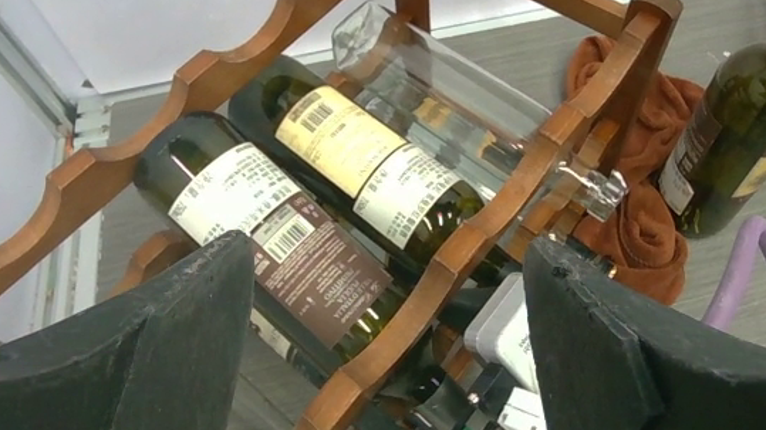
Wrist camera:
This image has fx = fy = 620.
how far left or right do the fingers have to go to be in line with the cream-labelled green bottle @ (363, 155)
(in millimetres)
20 millimetres to the left
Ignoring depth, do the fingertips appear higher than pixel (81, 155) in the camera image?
no
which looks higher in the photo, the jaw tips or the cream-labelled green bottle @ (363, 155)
the cream-labelled green bottle @ (363, 155)
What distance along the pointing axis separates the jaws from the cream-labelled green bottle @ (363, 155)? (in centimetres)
19.9 centimetres
